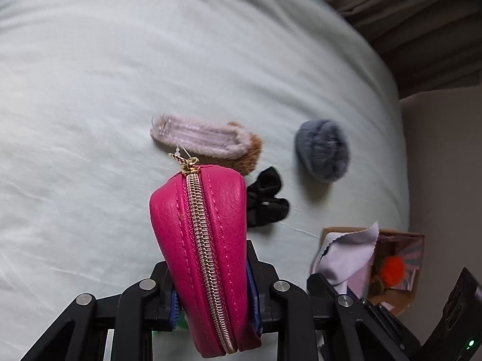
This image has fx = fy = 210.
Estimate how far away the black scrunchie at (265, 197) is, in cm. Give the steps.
True size ≈ 5.3 cm
Edge pixels: (256, 179), (271, 223)
Size in the image = √((271 - 256)² + (223 - 179)²) = 46 px
Depth = focal length × true size / size in the image = 210 × 5.3 / 46 = 24.2 cm
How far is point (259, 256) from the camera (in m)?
0.247
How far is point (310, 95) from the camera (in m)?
0.303
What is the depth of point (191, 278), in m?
0.078
